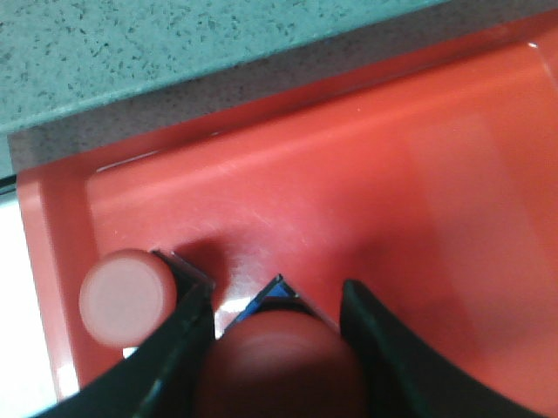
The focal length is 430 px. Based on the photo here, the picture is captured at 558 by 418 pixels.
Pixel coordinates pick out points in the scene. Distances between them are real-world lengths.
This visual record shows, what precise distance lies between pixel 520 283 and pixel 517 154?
0.07m

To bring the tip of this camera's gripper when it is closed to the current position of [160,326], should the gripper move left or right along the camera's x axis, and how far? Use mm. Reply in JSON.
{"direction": "left", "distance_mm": 27}

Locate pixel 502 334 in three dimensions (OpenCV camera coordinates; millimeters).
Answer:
(119, 71, 227)

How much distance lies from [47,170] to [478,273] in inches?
9.22

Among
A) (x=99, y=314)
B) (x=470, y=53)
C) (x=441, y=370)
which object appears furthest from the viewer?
(x=470, y=53)

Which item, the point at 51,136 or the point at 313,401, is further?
the point at 51,136

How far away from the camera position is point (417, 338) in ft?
0.28

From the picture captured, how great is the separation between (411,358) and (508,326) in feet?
0.60

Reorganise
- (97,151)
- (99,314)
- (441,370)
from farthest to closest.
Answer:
(97,151) → (99,314) → (441,370)

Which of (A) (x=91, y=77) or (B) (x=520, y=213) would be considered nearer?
(A) (x=91, y=77)

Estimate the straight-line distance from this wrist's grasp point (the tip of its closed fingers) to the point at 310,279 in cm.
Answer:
12.2

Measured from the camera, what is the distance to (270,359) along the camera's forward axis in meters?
0.08

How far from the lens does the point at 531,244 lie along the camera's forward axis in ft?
0.77

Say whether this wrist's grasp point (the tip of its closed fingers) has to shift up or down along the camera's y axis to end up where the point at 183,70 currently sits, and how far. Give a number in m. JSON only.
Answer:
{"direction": "up", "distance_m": 0.081}

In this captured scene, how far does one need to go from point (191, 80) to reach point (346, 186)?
11.2 centimetres

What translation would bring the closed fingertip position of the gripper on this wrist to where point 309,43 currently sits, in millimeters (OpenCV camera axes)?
(10, -93, 52)

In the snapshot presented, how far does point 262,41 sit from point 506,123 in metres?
0.16

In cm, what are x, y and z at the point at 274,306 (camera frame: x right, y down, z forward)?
(0.0, 2.5, 9.9)

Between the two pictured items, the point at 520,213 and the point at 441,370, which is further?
the point at 520,213

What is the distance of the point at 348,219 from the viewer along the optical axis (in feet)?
0.79

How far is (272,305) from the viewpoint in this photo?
0.10 m

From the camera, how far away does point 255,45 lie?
0.17 m

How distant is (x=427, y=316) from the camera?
0.23 meters

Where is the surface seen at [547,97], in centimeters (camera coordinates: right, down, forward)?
(15.6, -5.8, 24.9)

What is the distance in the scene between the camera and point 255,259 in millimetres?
241

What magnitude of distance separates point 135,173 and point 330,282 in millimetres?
128

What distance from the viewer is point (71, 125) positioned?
179 mm
